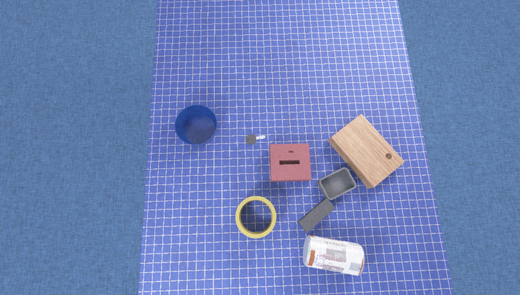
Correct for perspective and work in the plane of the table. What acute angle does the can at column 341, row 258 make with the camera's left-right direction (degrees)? approximately 10 degrees
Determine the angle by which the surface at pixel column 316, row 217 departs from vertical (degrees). approximately 90 degrees
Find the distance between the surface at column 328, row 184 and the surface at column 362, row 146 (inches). approximately 4.9 inches
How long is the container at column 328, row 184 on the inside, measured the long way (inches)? approximately 2.8 inches
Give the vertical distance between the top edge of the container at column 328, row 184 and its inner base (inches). approximately 0.8 inches
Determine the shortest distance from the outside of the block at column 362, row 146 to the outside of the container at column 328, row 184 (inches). approximately 0.6 inches
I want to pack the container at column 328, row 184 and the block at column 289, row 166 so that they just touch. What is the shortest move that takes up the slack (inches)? approximately 0.8 inches
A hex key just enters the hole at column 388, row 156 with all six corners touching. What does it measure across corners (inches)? approximately 0.6 inches
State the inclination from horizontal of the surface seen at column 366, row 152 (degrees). approximately 0 degrees
